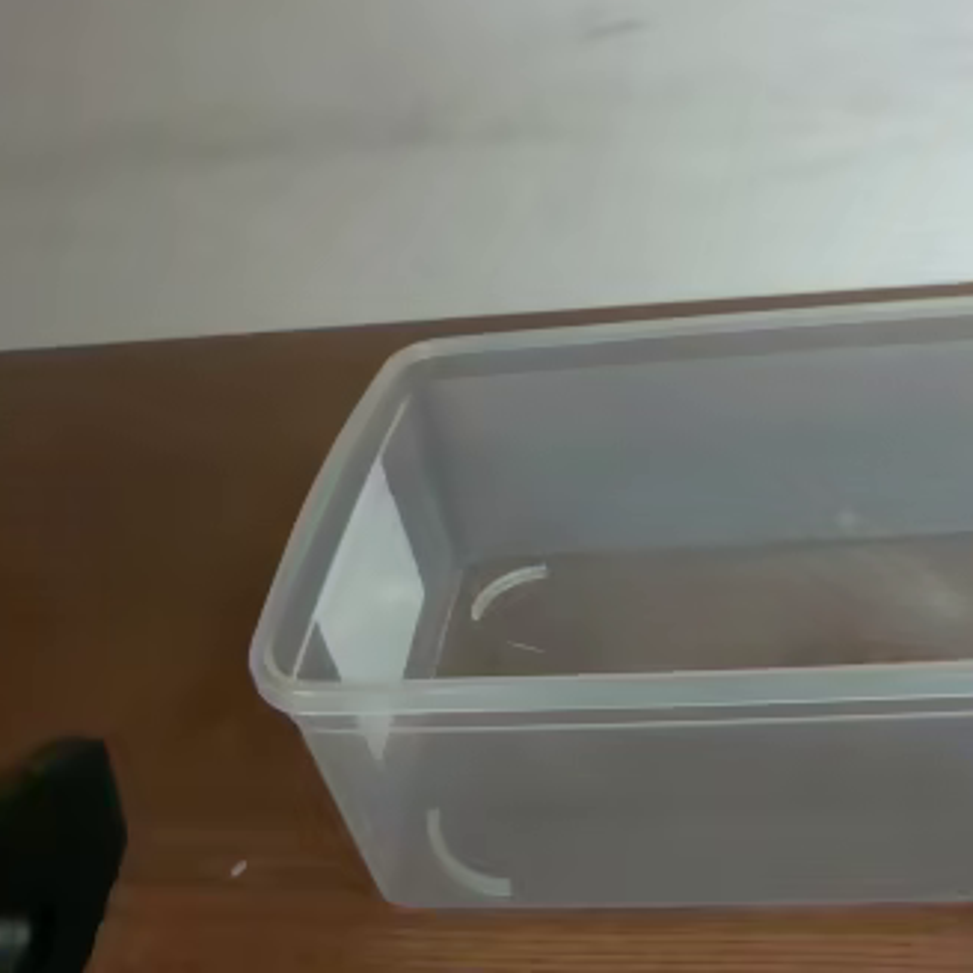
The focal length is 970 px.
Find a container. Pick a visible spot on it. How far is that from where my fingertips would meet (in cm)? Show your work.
Where the fingertips would meet: at (573, 782), depth ≈ 9.5 cm
Container: at (728, 568), depth ≈ 39.5 cm
Forward = object depth - fingertip depth = 39.5 - 9.5 = 30.0 cm
Right of the fingertips ≈ 6.0 cm
Down from the fingertips ≈ 1.8 cm
Straight-line distance = sqrt(forward^2 + right^2 + down^2) = sqrt(30.0^2 + 6.0^2 + 1.8^2) = 30.6 cm
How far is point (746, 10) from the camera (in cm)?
54.2
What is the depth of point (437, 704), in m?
0.216
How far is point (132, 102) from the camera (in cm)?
59.8
